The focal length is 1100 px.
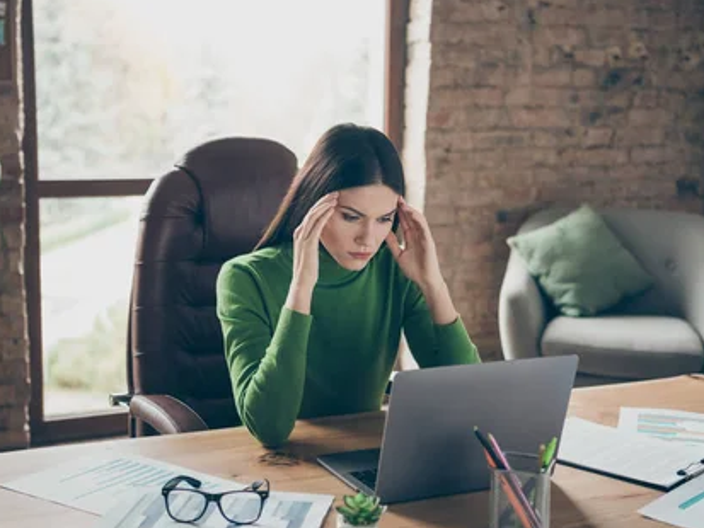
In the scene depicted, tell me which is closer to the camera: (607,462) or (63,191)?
(607,462)

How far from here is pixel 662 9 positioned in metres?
4.46

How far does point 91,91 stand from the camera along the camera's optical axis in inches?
152

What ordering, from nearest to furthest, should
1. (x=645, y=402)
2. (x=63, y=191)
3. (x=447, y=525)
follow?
(x=447, y=525) → (x=645, y=402) → (x=63, y=191)

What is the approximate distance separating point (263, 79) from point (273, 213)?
1.77 m

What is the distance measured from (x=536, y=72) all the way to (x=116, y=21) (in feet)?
5.26

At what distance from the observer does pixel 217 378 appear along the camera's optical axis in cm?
240

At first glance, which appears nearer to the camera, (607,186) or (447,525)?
(447,525)

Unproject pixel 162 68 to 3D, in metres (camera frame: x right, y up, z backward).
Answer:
(-0.67, 0.70, -3.97)

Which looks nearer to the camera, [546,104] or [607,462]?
[607,462]

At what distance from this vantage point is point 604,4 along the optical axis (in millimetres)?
4363

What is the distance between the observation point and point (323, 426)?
1883 millimetres

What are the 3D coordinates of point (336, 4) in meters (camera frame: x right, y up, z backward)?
(-0.06, 0.99, -4.20)

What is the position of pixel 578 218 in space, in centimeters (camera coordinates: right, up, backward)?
(85, 17, -410)

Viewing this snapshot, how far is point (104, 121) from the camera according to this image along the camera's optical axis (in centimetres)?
390

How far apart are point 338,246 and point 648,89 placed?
283 centimetres

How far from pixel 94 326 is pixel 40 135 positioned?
27.5 inches

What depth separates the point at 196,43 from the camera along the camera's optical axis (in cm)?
400

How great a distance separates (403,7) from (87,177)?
1.36m

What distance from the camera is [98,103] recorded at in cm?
389

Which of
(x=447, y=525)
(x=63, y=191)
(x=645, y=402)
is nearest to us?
(x=447, y=525)

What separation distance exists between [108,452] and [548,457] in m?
0.70

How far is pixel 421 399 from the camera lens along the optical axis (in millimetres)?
1487
